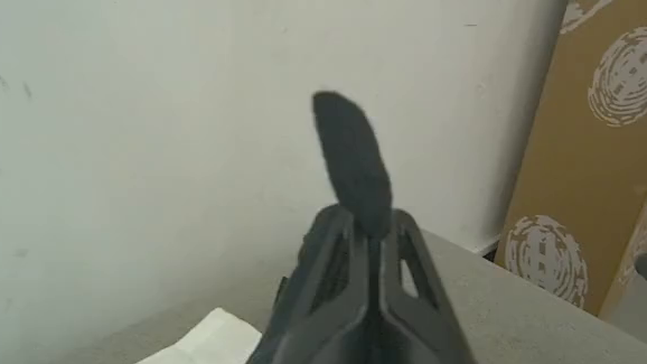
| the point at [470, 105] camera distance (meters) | 0.978 |
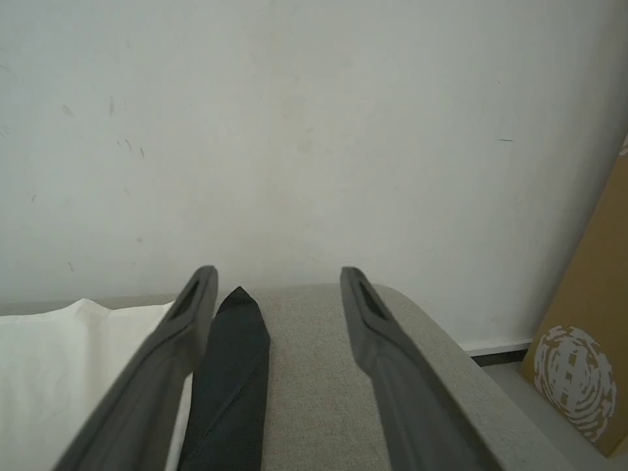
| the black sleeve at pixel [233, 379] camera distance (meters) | 0.305 |
